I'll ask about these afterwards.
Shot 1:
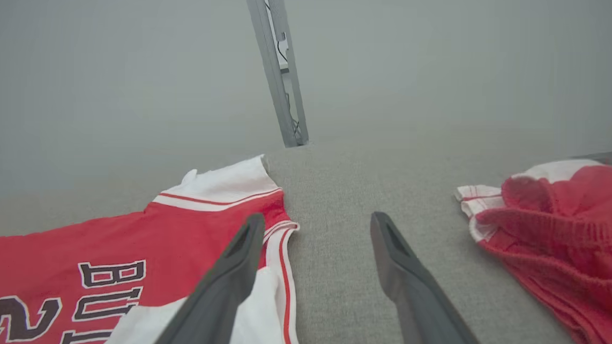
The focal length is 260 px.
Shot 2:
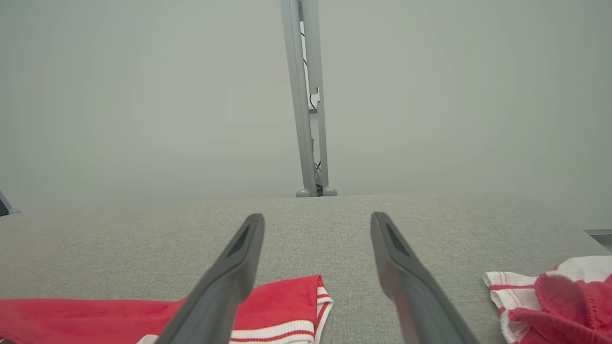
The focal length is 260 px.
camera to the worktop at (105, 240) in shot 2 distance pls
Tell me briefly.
37 centimetres, roughly.

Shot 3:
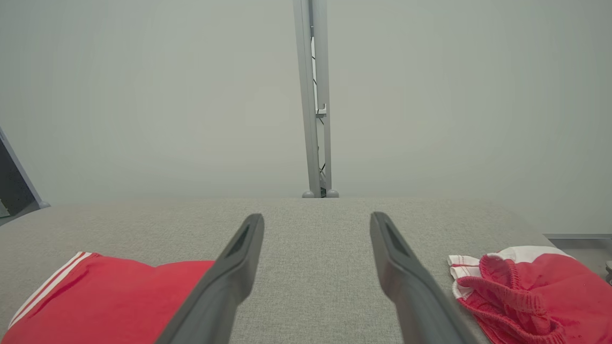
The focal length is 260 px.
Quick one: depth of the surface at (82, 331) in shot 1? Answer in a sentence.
I'd say 19 centimetres.

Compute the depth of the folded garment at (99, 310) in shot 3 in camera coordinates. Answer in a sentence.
Its depth is about 26 centimetres.

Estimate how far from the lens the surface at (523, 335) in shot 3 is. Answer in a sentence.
The depth is 21 centimetres.

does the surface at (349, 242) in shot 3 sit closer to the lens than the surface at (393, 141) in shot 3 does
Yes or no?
yes

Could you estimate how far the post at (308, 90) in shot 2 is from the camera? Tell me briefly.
66 centimetres from the camera.

